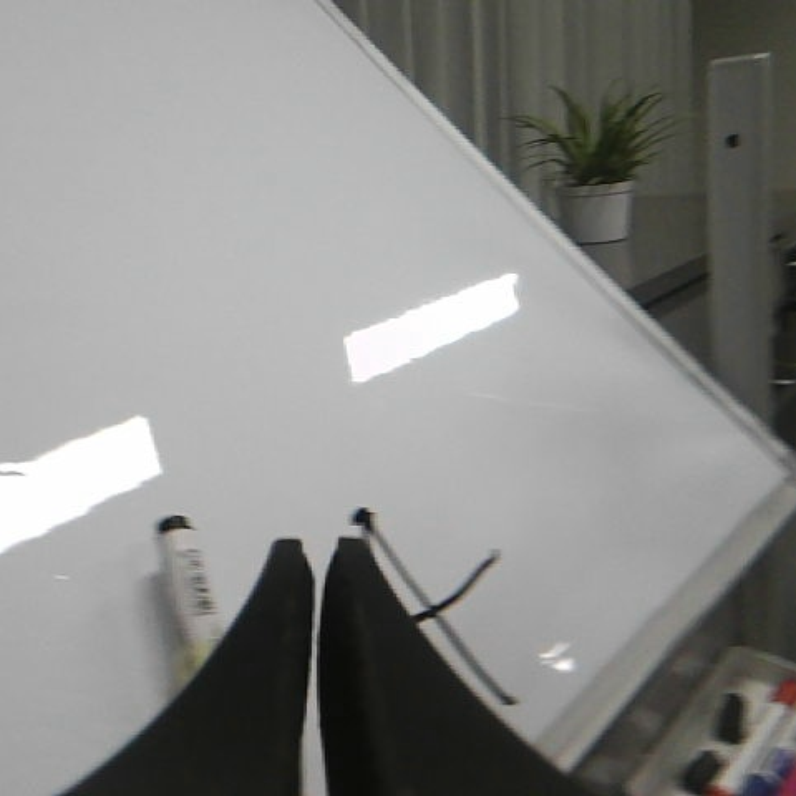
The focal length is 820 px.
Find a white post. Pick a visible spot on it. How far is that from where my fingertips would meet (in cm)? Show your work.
Where the fingertips would meet: pixel (314, 597), depth ≈ 11.6 cm
White post: pixel (740, 218), depth ≈ 57.3 cm
Ahead = object depth - fingertip depth = 57.3 - 11.6 = 45.7 cm
Right of the fingertips ≈ 29.4 cm
Down from the fingertips ≈ -13.5 cm
Distance = √(ahead² + right² + down²) = √(45.7² + 29.4² + (-13.5)²) = 56.0 cm
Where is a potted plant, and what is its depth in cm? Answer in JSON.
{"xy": [597, 166], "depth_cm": 187.1}
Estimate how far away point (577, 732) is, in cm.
35.4
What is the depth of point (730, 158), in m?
0.563
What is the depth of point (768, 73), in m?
0.532
